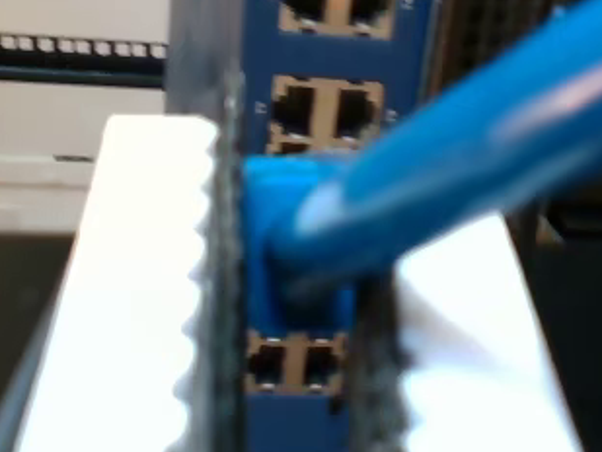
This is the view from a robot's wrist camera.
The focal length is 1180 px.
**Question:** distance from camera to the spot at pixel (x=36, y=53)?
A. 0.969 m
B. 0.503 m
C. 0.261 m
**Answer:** A. 0.969 m

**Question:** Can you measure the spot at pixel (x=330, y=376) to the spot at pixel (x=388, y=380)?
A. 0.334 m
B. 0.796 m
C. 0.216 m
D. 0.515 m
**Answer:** C. 0.216 m

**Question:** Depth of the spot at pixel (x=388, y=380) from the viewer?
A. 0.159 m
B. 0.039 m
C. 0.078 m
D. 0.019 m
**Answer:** C. 0.078 m

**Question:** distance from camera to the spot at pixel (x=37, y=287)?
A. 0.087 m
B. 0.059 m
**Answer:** A. 0.087 m

